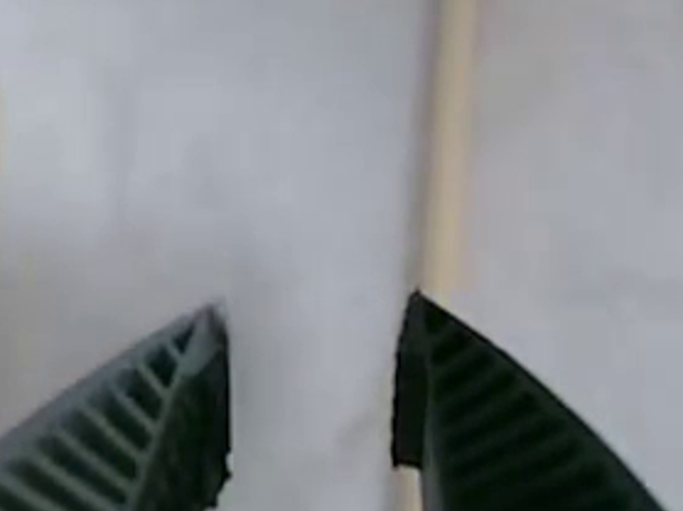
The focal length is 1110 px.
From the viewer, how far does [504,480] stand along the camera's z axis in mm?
102

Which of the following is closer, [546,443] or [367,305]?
[546,443]

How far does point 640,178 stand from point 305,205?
4.6 centimetres

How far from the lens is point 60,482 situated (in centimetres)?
10.0

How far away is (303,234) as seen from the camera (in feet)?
0.528

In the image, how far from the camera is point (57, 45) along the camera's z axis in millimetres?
165

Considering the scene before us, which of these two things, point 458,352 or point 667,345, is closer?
point 458,352

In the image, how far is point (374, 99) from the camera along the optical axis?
6.28 inches

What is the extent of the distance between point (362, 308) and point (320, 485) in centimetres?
2.5

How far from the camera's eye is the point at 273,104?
0.161 metres

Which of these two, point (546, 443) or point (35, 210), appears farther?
point (35, 210)

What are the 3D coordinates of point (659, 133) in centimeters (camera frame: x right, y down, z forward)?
(4.3, -1.7, 15.5)

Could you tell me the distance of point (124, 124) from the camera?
16.4 cm

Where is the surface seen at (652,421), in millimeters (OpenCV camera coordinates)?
(41, 22, 157)

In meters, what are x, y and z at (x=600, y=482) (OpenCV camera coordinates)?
(0.022, 0.019, 0.101)

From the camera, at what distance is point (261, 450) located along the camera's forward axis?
0.530 ft

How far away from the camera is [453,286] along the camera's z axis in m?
0.159

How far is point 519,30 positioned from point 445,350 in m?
0.055

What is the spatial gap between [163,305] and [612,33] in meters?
0.075
